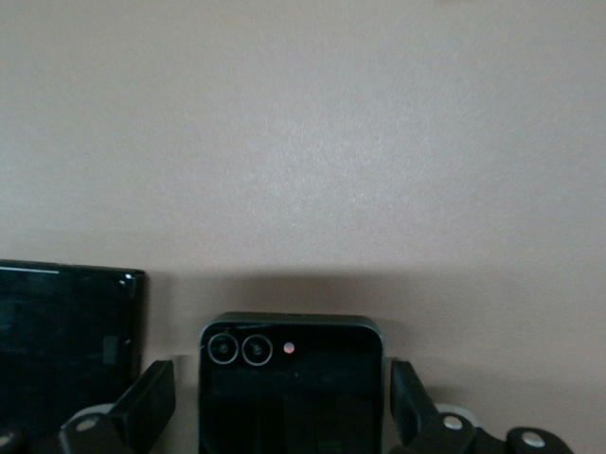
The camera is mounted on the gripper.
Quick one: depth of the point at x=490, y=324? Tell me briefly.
Roughly 151 millimeters from the viewpoint.
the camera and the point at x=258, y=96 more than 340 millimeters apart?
no
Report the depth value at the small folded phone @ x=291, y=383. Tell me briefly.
Approximately 135 millimeters.
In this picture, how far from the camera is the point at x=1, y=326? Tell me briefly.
Around 151 millimeters.
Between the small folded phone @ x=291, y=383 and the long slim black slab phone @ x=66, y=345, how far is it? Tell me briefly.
They're about 95 millimeters apart.
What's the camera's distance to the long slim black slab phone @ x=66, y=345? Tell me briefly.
Somewhere near 150 millimeters.
